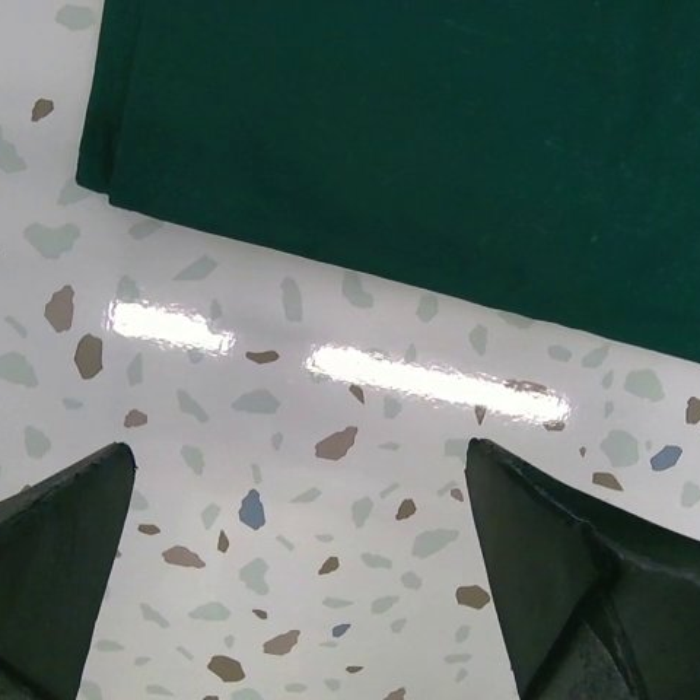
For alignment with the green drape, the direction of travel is right.
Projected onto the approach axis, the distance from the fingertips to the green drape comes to 125 millimeters.
